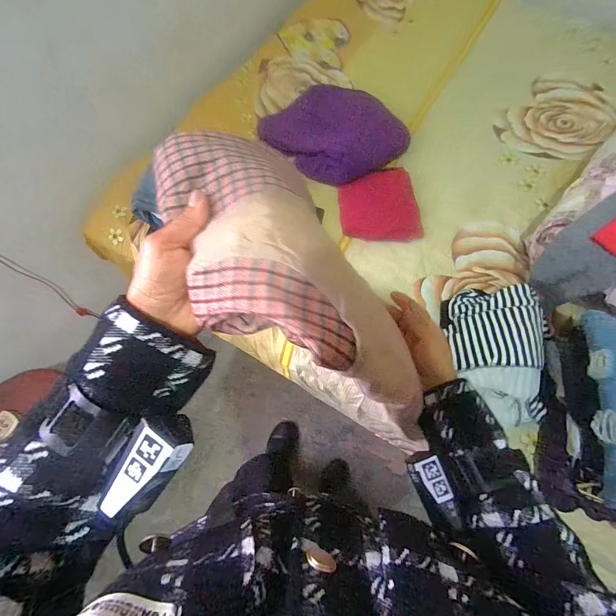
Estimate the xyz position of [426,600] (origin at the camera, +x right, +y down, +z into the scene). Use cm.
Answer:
(6.9, 17.2, 18.4)

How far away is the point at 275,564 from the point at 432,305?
58.3cm

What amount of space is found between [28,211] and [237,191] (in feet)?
2.557

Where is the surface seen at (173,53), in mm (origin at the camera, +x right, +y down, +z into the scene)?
(-321, -604, 743)

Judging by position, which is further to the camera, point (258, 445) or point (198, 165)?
point (258, 445)

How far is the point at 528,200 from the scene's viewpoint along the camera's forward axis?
0.750m

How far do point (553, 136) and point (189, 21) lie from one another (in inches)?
37.07

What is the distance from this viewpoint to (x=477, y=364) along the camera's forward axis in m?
0.547

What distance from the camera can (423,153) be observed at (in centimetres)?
86.1

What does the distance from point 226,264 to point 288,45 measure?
1.164 metres

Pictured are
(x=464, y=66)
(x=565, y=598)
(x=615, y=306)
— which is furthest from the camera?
(x=464, y=66)

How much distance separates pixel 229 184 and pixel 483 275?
644 millimetres

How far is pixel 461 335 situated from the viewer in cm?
60.0

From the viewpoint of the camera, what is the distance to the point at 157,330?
0.205 meters

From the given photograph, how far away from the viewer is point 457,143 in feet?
2.810

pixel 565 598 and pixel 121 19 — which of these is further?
pixel 121 19

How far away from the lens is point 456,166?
833 millimetres

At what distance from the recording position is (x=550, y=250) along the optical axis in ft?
1.820

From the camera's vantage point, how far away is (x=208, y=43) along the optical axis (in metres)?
0.800

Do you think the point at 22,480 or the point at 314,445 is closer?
the point at 22,480

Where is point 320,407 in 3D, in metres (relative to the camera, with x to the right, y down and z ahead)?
(0.046, 0.380, 1.187)

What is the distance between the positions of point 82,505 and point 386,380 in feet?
0.707

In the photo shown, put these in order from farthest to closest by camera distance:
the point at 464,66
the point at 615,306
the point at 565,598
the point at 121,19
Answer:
the point at 464,66
the point at 121,19
the point at 615,306
the point at 565,598
